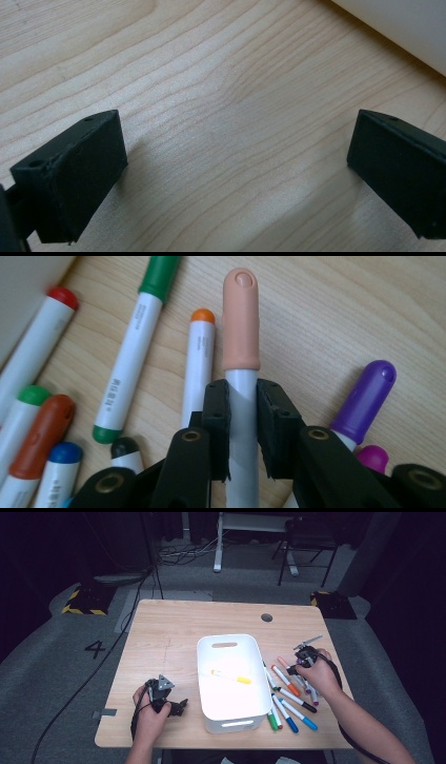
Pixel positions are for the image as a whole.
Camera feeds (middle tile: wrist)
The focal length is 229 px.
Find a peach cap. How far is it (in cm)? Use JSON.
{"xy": [241, 319], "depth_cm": 9.4}
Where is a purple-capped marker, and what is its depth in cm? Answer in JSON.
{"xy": [365, 398], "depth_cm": 11.5}
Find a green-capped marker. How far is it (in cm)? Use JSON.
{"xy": [134, 355], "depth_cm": 13.0}
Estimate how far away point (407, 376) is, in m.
0.131
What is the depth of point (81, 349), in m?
0.146
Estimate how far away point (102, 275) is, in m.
0.153
